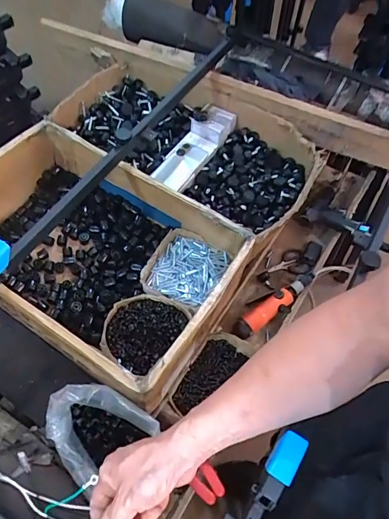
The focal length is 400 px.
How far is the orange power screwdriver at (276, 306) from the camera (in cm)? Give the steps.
Opposite edges: (235, 334), (314, 275)
Real size across the line of sight ≈ 21.0 cm
Apparent size = √((314 − 235)² + (334 − 275)²) = 99 px
Depth = focal length × real size ÷ apparent size = 400 × 21.0 ÷ 99 = 84.8 cm
